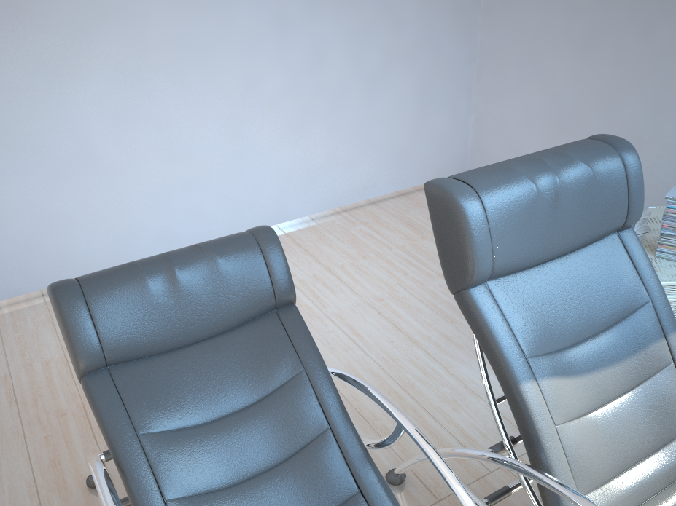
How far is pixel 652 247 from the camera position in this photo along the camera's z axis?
294cm

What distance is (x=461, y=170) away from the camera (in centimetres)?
498

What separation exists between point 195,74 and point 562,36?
221 cm

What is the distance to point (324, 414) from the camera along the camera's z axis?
6.55ft

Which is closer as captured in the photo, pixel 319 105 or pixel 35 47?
pixel 35 47

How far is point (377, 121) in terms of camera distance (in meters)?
4.38

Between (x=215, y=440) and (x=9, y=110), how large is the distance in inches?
86.8

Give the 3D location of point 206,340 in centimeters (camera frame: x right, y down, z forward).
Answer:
(-42, 28, 208)

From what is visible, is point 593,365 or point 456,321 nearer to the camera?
point 593,365

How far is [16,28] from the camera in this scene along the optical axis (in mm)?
3069

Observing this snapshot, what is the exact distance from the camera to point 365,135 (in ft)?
14.3

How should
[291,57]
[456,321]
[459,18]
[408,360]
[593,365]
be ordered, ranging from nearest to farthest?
[593,365], [408,360], [456,321], [291,57], [459,18]

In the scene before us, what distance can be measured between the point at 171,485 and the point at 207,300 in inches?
22.3

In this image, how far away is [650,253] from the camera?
2.89 m

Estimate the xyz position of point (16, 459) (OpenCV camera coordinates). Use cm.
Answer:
(-129, 83, 260)

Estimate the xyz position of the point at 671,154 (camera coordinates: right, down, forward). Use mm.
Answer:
(1815, -536, 3515)

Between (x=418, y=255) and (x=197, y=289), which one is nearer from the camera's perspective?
(x=197, y=289)

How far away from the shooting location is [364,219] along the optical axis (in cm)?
442

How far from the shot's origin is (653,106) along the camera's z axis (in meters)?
3.53

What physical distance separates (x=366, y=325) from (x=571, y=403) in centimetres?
158

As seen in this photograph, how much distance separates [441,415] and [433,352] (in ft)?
1.42

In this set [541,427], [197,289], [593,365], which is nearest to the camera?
[541,427]

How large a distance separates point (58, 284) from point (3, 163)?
1698mm
